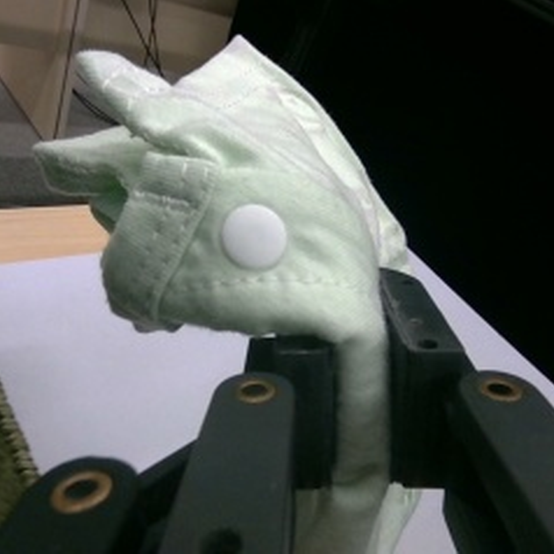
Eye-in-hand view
<question>How wide is the white snap button from the gripper's point of view?</question>
<answer>The span of the white snap button from edge to edge is 10 mm.</answer>
<question>How far does the camera sit from the white snap button?</question>
<answer>The range from the camera to the white snap button is 81 mm.</answer>
